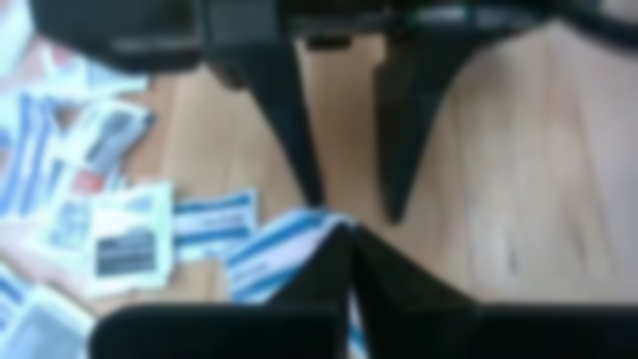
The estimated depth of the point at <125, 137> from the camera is 0.197 meters.
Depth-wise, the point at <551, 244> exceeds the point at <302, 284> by 0.078 meters.
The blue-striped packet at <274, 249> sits 0.161 meters from the camera.
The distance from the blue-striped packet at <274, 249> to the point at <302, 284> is 0.099 meters.
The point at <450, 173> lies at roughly 0.157 meters from the camera.
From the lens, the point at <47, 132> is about 0.210 meters away.
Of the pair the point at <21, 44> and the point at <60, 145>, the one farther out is the point at <21, 44>.
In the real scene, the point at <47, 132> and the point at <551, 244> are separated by 0.296 meters, point to point.
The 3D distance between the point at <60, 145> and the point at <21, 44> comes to 0.106 meters.
